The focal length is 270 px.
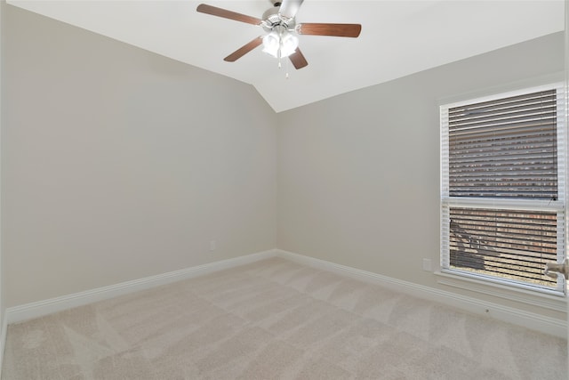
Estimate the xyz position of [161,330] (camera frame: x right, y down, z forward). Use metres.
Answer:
(-0.98, 1.12, 2.12)

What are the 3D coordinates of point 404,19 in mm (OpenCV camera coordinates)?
(1060, -1513, 2369)

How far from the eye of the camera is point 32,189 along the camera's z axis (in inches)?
90.9

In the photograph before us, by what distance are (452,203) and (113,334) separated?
3152 mm

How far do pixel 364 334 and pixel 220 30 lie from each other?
297cm

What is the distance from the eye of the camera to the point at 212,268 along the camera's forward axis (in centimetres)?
350

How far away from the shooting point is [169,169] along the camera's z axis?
3.13m

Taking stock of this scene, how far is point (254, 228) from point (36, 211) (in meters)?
2.43

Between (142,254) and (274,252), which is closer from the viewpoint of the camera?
(142,254)

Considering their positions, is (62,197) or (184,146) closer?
(62,197)

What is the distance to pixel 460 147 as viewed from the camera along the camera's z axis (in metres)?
2.54

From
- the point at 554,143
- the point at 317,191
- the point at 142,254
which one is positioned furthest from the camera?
the point at 317,191

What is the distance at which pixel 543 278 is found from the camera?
6.97 feet

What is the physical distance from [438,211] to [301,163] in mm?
1905

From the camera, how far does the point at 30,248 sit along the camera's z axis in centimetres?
231

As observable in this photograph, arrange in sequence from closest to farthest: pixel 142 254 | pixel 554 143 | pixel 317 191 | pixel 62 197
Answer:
pixel 554 143
pixel 62 197
pixel 142 254
pixel 317 191

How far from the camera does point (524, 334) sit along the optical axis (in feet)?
6.80

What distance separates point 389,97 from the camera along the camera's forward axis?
296 centimetres

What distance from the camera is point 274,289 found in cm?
294

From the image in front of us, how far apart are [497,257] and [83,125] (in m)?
3.99

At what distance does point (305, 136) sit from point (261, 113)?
790 mm

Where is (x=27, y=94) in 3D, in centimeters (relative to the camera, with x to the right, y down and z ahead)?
(-220, -81, 229)

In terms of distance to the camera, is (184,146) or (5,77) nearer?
(5,77)
